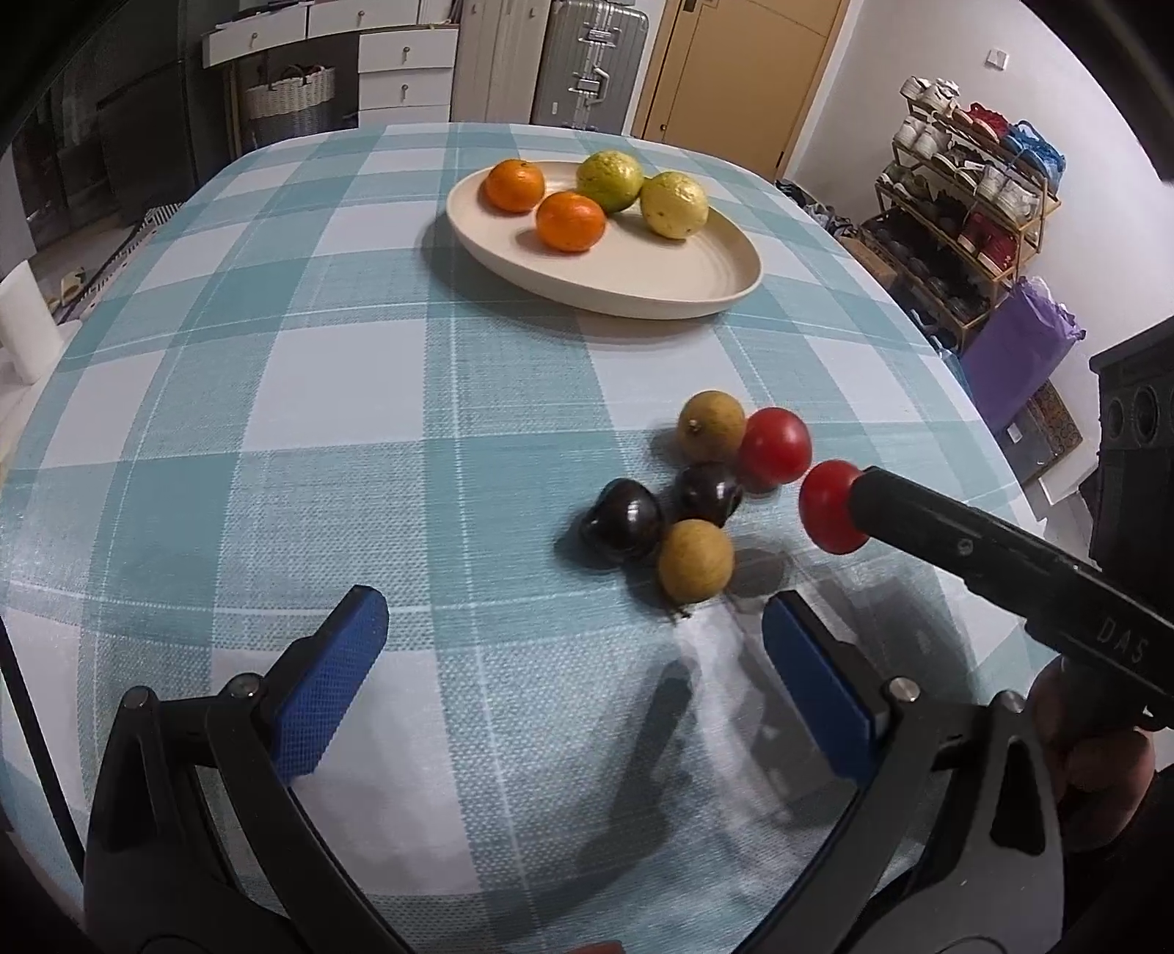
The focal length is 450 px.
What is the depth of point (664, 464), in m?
0.178
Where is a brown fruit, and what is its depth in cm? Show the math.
Pixel: (711, 425)
Endpoints: (676, 425), (745, 425)
Span in pixels = 745 - 676 = 69 px
True span ≈ 2.7 cm
Depth = focal length * true span / span in pixels = 450 * 2.7 / 69 = 17.6 cm
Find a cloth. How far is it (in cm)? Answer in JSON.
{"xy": [303, 398], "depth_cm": 16.3}
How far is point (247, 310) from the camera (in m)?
0.189
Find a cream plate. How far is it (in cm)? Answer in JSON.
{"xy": [637, 273], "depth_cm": 25.5}
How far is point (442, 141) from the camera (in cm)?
38.1
